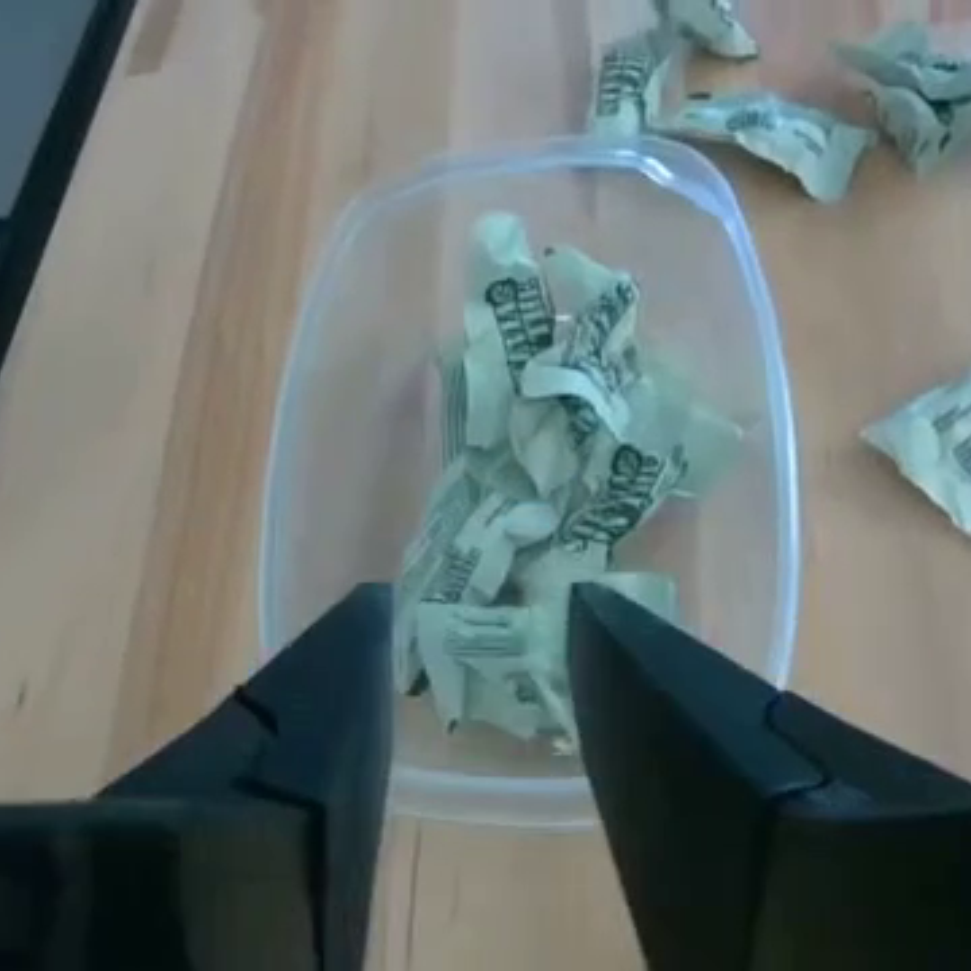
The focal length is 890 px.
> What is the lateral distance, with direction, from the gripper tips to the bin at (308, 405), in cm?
Should be 4.0 cm to the left.
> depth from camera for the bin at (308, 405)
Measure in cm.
24.1 cm, roughly.
